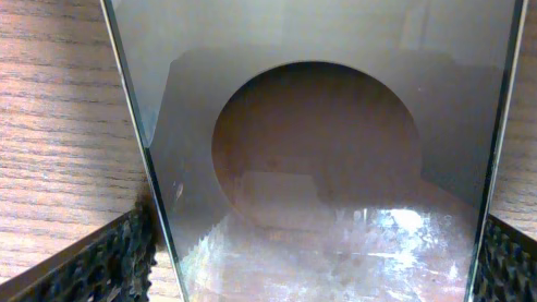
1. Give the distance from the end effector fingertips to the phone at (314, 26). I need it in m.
Close to 0.057 m.
